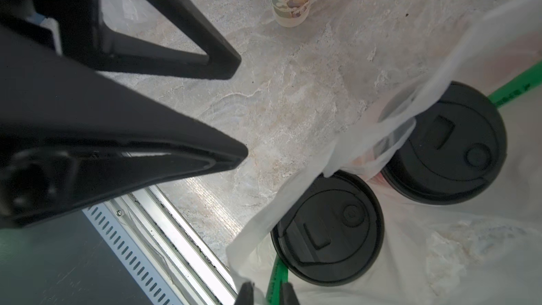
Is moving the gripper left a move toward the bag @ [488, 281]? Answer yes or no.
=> no
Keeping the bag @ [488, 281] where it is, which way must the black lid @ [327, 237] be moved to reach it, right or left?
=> right
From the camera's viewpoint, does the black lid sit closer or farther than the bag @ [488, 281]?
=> closer
